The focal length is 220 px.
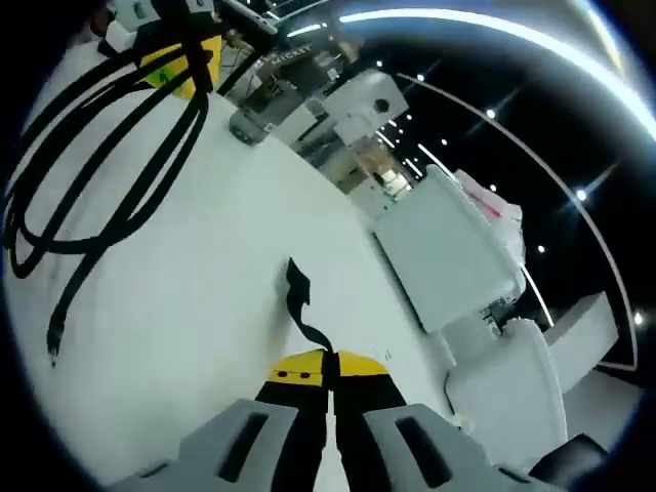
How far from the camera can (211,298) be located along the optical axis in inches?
4.73

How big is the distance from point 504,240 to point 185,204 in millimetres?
580

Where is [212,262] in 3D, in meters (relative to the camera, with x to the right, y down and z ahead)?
(-0.089, 0.012, 0.137)

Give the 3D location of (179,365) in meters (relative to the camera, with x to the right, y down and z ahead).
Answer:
(-0.081, 0.061, 0.076)

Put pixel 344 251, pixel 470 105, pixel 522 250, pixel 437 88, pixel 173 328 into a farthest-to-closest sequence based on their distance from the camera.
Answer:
pixel 437 88
pixel 470 105
pixel 522 250
pixel 344 251
pixel 173 328

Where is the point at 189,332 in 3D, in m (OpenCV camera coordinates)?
(-0.083, 0.048, 0.093)

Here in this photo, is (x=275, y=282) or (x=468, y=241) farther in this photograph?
(x=468, y=241)

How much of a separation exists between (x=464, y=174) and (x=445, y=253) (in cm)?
31.6

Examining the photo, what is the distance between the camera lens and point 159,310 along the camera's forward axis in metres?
0.084

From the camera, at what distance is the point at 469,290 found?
1.396ft

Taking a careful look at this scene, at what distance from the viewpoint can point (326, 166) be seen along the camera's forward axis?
3.525m

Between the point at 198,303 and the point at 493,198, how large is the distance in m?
0.620

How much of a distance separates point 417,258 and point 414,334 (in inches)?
7.82

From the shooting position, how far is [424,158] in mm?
4785

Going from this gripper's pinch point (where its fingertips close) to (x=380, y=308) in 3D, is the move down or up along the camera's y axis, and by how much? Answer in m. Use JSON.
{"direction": "down", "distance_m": 0.048}

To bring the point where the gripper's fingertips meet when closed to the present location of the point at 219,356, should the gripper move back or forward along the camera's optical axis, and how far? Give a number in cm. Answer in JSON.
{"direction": "back", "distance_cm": 2.7}

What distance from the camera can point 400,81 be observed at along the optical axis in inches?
146.49

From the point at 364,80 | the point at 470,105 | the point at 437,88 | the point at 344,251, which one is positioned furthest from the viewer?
the point at 364,80

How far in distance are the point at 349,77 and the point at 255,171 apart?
542.8cm

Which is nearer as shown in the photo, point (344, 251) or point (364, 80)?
point (344, 251)

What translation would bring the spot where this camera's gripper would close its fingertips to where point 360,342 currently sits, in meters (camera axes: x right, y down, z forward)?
(0.015, 0.057, 0.107)

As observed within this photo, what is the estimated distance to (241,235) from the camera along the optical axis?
181 millimetres

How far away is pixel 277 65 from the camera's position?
196 millimetres

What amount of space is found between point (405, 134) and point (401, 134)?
107 mm

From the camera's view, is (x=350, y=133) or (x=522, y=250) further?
(x=350, y=133)

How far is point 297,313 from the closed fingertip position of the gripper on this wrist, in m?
0.059

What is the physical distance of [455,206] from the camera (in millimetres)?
485
